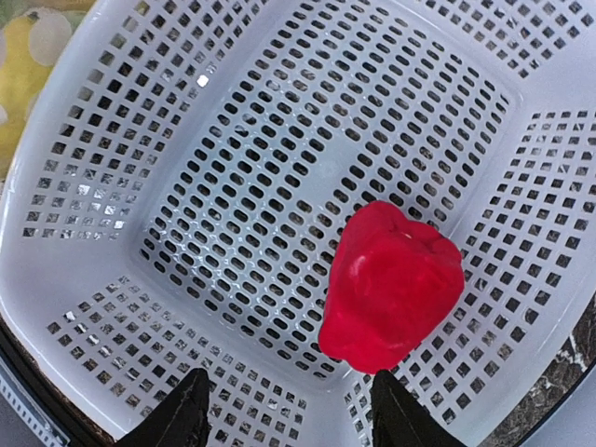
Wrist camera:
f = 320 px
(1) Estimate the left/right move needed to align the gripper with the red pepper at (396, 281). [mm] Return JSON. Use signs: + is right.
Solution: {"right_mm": 49}
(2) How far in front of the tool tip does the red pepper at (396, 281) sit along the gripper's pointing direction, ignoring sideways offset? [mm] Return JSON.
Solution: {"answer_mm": 53}
